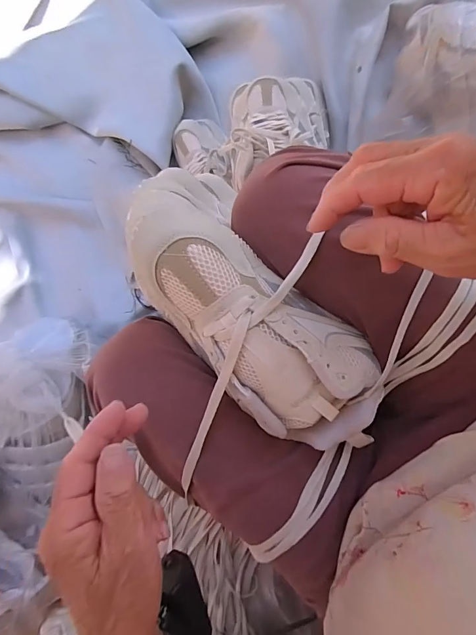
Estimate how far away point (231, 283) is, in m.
0.254
